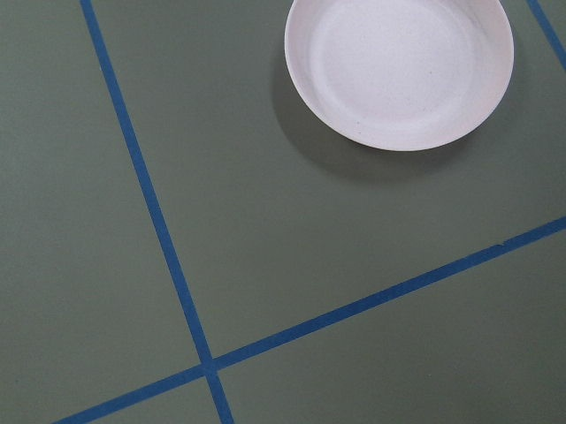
Euclidean distance the surface at [376, 406] to the surface at [89, 403] (centimeters): 23.4
sensor-to-surface at [519, 235] distance (centimeters): 35.6
camera-to-surface at [376, 406] distance (centimeters): 33.4
viewer distance to the surface at [536, 236] (centimeters): 35.6
